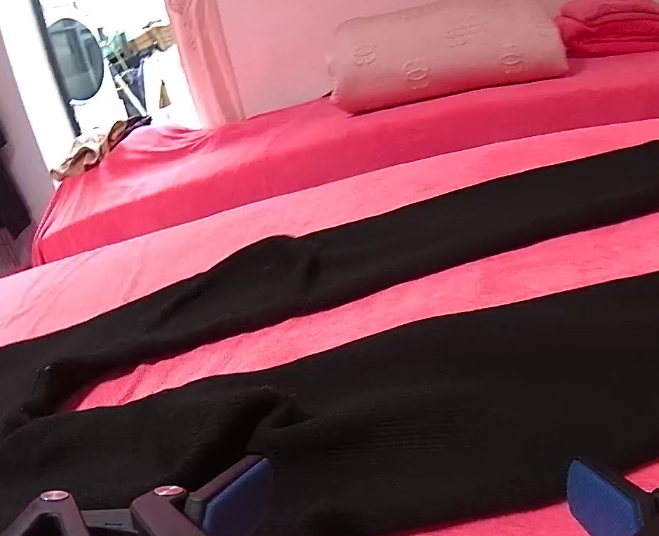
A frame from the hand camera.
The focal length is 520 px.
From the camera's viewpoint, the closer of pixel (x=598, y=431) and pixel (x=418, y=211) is pixel (x=598, y=431).
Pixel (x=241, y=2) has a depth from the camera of 1.551 m.
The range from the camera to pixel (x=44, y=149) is 2.013 m.
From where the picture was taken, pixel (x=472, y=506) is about 0.152 m away.
